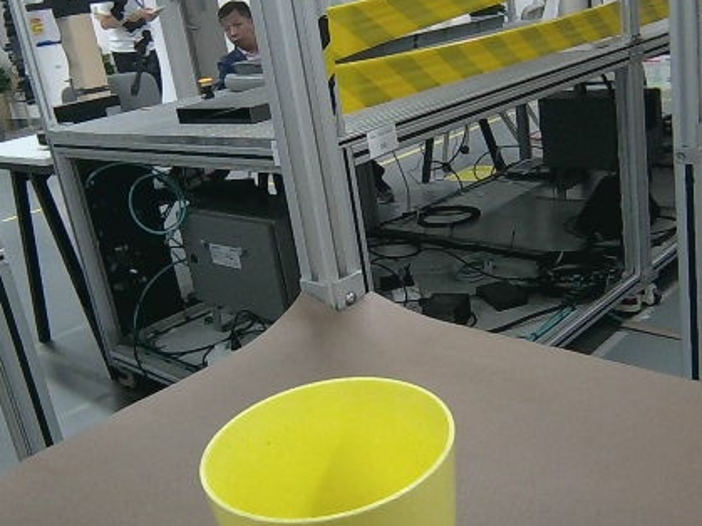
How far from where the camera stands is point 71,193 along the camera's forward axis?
222.4 cm

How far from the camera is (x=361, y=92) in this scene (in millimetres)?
1455

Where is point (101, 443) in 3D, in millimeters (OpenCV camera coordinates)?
(-140, 101, 446)

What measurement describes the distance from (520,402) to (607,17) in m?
1.943

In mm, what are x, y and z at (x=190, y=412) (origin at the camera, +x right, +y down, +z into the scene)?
(-93, 87, 459)

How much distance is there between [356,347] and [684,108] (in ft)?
2.098

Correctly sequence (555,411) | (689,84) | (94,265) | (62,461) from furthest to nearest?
(94,265) → (689,84) → (62,461) → (555,411)

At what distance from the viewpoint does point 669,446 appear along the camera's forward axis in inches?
14.01

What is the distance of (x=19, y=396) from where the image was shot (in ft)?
3.365

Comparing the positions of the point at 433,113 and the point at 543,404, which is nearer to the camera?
the point at 543,404

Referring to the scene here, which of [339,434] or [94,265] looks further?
[94,265]

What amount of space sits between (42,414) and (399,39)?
3.282ft

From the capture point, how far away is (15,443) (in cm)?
104.9

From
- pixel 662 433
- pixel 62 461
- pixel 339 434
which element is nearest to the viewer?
pixel 339 434

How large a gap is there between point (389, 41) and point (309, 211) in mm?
1076

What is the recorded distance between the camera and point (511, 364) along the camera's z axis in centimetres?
44.9

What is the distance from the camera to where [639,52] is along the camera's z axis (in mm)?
2187

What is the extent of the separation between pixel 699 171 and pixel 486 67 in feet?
2.827

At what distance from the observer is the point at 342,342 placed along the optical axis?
1.650 ft

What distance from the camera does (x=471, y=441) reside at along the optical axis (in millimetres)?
386

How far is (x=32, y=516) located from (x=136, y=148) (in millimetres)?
1578

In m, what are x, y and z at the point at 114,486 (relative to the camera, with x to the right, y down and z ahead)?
(-0.120, 0.114, 0.404)

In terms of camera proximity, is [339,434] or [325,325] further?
[325,325]
